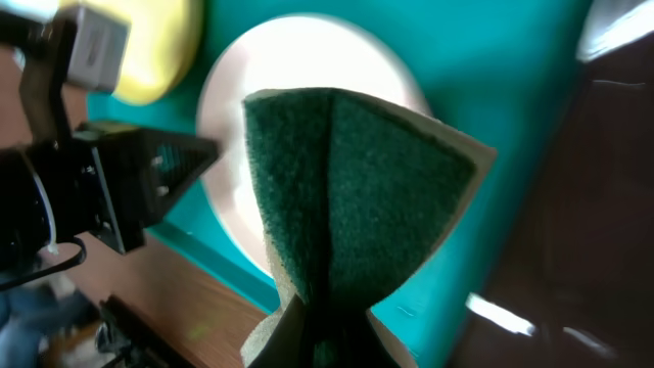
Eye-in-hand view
pixel (208, 304) vs pixel (119, 50) nearer camera: pixel (119, 50)
pixel (491, 195) distance from lens: 18 centimeters
dist pixel (208, 304) to pixel (119, 50): 27 centimeters
